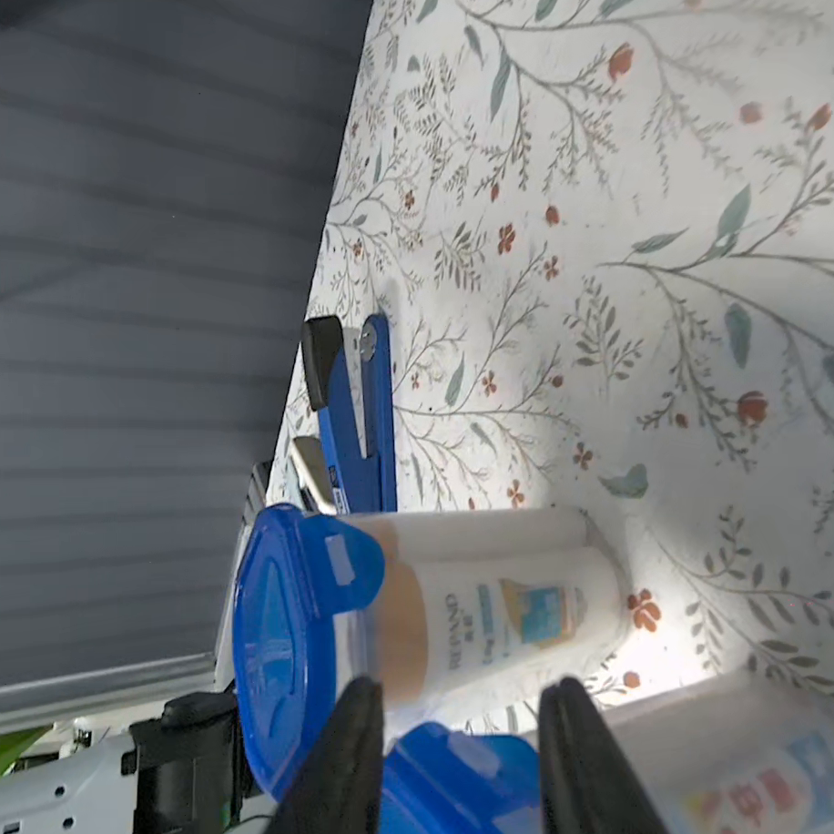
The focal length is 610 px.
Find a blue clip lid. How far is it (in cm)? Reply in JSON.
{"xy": [310, 572], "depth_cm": 19.2}
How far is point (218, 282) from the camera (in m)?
0.637
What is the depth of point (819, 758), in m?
0.177
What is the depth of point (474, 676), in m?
0.220
